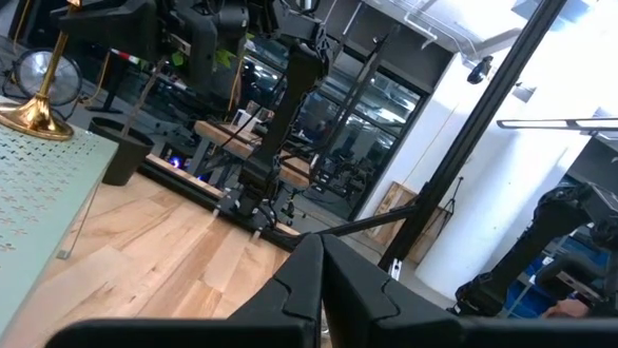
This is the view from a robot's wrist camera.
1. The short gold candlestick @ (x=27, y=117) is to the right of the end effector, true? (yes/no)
no
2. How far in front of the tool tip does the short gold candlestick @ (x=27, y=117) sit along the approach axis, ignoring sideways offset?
201 mm
